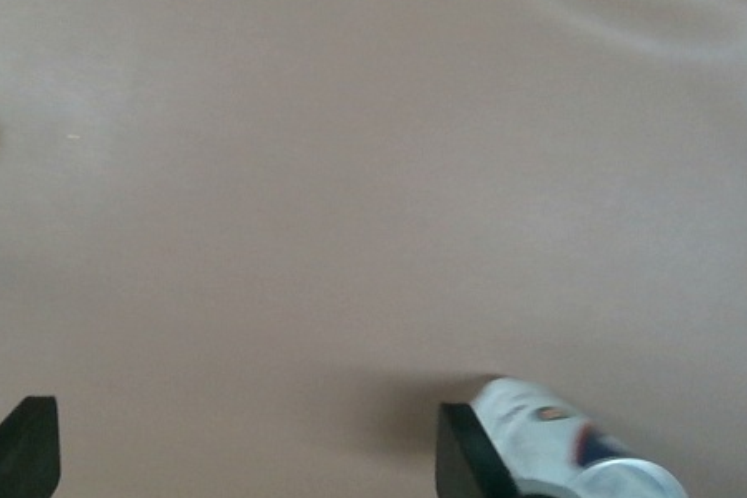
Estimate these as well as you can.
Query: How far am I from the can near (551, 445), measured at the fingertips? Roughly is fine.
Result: 15 inches
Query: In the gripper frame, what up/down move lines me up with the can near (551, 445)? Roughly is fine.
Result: 6 inches down
